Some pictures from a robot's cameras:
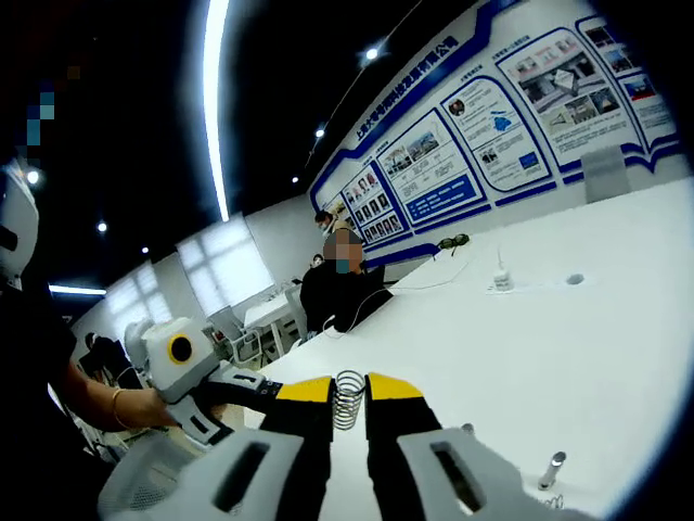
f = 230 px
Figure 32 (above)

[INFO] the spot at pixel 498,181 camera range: 171 centimetres
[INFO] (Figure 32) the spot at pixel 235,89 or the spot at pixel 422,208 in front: the spot at pixel 235,89
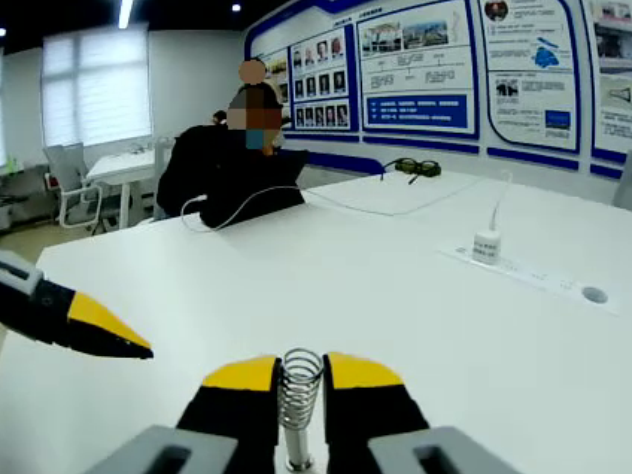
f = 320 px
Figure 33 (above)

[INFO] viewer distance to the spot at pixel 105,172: 158 centimetres
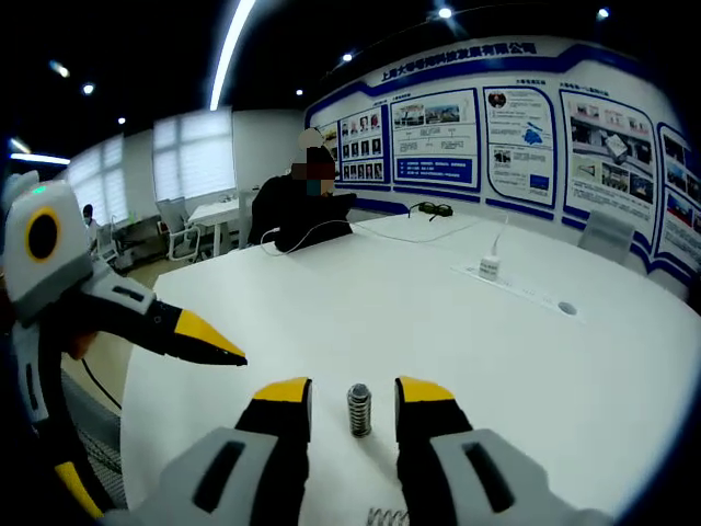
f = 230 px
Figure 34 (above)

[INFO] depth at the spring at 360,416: 13 centimetres
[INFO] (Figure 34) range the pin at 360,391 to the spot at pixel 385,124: 311 centimetres
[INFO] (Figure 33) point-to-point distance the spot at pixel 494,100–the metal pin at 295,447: 226 centimetres
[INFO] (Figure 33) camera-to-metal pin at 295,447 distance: 14 centimetres
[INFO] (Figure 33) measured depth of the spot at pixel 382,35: 226 centimetres
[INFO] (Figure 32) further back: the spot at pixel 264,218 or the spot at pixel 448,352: the spot at pixel 264,218
